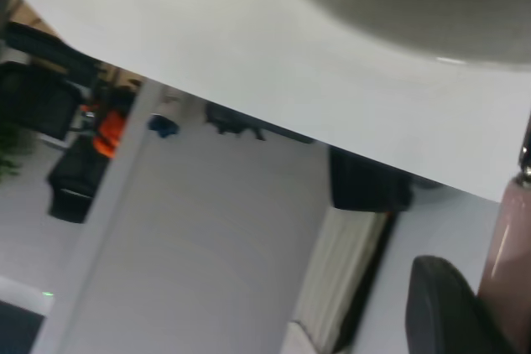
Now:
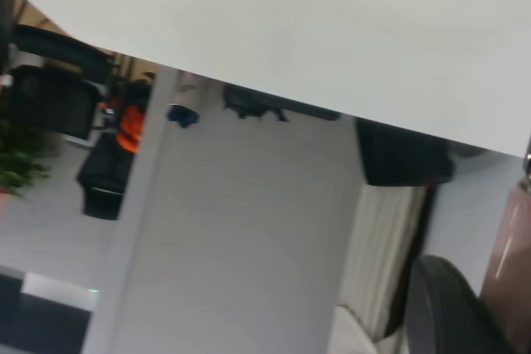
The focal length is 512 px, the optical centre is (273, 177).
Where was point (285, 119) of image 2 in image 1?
[263, 138]
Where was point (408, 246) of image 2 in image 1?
[365, 270]
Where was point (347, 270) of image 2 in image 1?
[307, 290]
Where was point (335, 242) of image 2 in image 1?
[298, 261]
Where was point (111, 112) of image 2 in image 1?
[92, 116]
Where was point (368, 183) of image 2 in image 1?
[334, 206]
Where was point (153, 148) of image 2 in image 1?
[130, 153]
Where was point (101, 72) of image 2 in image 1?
[87, 75]
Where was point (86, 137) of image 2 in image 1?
[63, 138]
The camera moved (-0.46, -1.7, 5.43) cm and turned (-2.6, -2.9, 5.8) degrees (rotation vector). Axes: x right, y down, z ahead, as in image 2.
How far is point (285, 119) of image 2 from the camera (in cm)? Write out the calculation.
Match in image 1: (263, 138)
Lens distortion: small
Corrected for the turn = (263, 138) rotated by (2.6, 2.9, -5.8) degrees = (284, 114)
Parallax in y = 114 − 119 = -5 px, too small to triangulate
Depth by eye ≈ 156.8 cm
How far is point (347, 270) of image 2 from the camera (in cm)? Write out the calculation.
Match in image 1: (307, 290)
Lens distortion: small
Corrected for the turn = (307, 290) rotated by (2.6, 2.9, -5.8) degrees = (343, 261)
Parallax in y = 261 − 270 = -9 px, too small to triangulate
Depth by eye ≈ 145.1 cm
